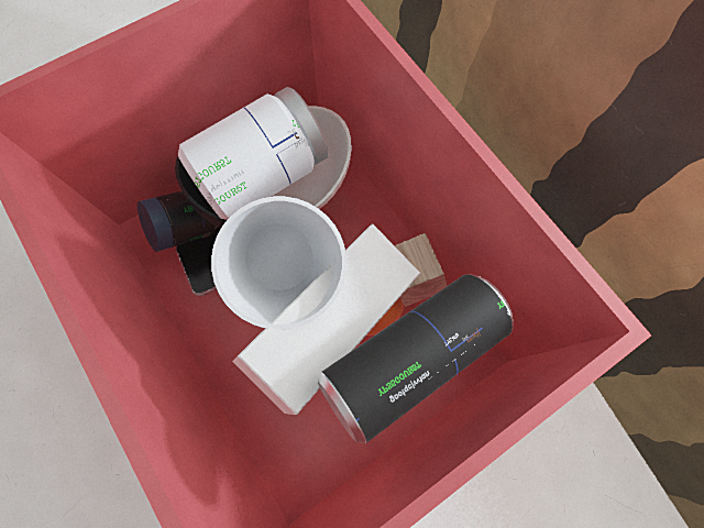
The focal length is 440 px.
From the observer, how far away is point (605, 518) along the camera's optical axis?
1.454 feet

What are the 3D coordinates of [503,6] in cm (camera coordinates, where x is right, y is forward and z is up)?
(18.0, 52.5, 30.7)

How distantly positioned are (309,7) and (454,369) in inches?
13.95

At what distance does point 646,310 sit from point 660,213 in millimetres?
141

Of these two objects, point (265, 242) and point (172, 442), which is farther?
point (265, 242)

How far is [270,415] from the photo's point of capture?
0.46 metres

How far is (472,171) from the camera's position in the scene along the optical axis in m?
0.33

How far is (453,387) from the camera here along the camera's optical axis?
0.47 m

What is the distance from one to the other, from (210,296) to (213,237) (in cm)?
6.9

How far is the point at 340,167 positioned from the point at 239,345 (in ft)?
0.73

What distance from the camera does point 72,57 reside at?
331 millimetres

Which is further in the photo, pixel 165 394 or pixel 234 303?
pixel 165 394

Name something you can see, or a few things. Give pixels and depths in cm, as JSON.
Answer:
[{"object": "block", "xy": [333, 329], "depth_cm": 31.8}, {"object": "jar", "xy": [254, 152], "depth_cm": 35.0}, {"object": "cup", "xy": [276, 259], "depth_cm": 38.7}, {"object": "can", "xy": [415, 355], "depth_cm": 27.7}]

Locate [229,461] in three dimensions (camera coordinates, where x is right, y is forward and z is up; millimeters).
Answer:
(-106, 381, -170)

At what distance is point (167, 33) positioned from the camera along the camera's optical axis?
1.170 ft

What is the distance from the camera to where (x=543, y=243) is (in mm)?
305

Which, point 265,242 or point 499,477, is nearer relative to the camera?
point 265,242

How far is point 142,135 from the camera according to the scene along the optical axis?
16.94 inches
